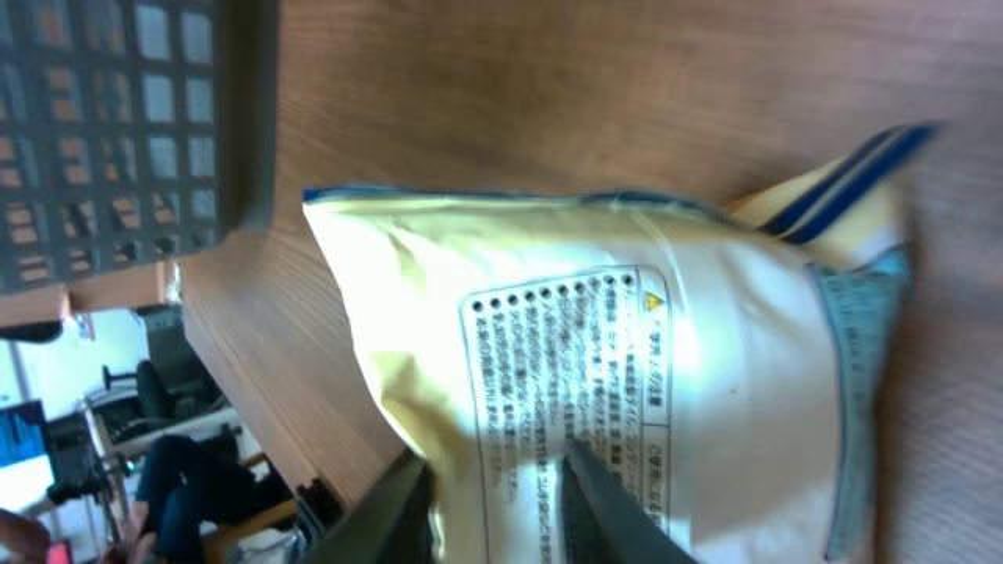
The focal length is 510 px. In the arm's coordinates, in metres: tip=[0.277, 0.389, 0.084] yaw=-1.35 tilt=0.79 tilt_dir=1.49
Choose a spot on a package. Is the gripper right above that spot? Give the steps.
Package: at (652, 326)
Spot straight below the gripper: (495, 466)
Error right in the image ≈ 0.017 m
Error up in the image ≈ 0.026 m
Image right, in the arm's axes = (cos(yaw), sin(yaw)) = (cos(-1.35), sin(-1.35)) = (0.219, -0.976)
Image up, in the arm's axes = (-sin(yaw), cos(yaw)) = (0.976, 0.219)
Move = error right · image right + error up · image up = 0.017 · (0.219, -0.976) + 0.026 · (0.976, 0.219) = (0.029, -0.011) m
Target = tip + move = (0.277, 0.389) + (0.029, -0.011) = (0.306, 0.378) m
Length of the move = √(0.029² + (-0.011)²) = 0.031 m
Lined up (within 0.02 m)? 0.031 ≥ 0.02, so no
